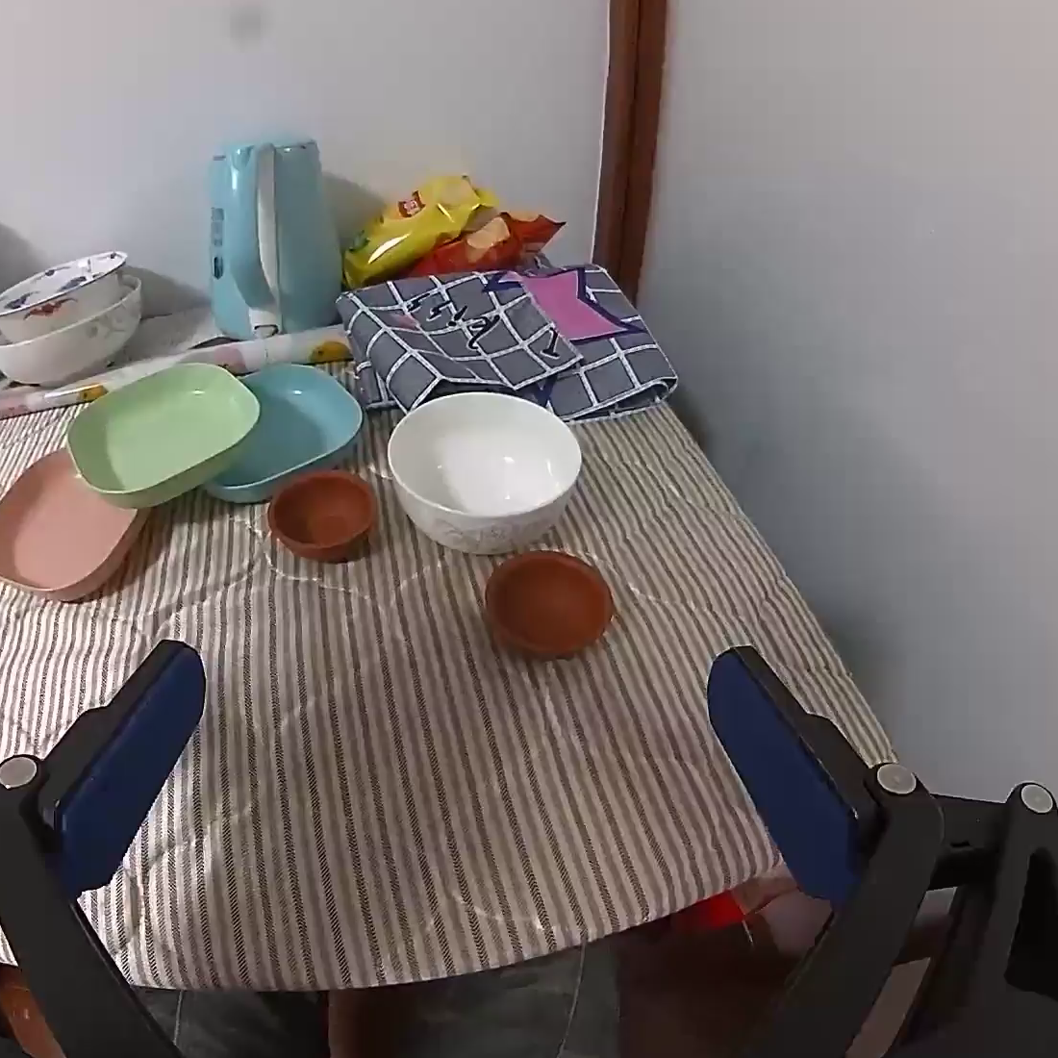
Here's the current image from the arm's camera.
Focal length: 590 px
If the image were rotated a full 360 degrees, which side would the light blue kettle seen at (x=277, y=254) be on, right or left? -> left
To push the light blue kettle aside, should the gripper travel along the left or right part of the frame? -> left
